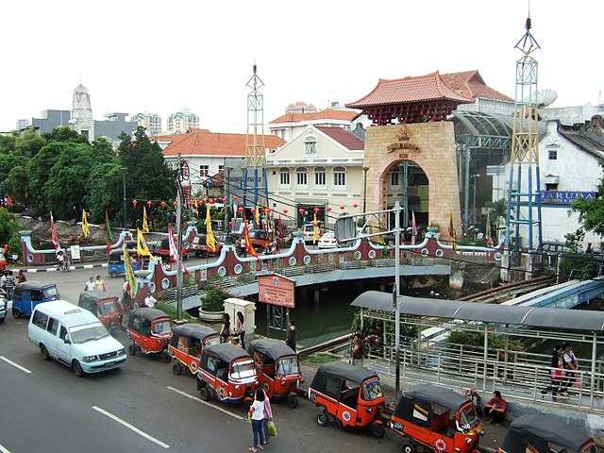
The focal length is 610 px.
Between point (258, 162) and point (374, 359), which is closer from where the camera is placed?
point (374, 359)

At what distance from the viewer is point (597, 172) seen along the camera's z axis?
43594mm

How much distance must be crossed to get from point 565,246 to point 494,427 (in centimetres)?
2570

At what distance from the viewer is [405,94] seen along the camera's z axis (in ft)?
155

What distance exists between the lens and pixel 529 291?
3098 centimetres

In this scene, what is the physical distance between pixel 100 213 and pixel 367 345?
37.5 m

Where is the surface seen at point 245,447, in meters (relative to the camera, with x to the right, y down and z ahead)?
(-1.26, 4.97, 13.73)

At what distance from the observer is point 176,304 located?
25.9m

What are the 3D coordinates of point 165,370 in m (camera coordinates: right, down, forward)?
(-4.24, 4.48, 19.02)

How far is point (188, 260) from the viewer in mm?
38312

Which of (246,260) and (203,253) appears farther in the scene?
(203,253)

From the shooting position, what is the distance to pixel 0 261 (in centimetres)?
3111

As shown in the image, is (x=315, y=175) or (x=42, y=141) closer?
(x=315, y=175)

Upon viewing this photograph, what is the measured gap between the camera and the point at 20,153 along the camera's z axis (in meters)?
73.1

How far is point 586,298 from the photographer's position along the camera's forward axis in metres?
31.3

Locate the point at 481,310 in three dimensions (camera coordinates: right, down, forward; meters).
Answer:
(4.73, 2.20, 16.06)

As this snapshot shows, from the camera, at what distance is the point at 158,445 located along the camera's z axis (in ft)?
44.9

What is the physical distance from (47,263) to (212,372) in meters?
23.8

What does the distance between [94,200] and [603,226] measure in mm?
38982

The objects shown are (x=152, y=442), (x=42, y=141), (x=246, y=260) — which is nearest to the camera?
(x=152, y=442)

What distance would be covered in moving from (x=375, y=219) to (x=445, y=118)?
9983 millimetres

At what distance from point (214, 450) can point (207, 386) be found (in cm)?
299

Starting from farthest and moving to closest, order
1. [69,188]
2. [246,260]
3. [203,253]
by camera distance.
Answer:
[69,188] → [203,253] → [246,260]
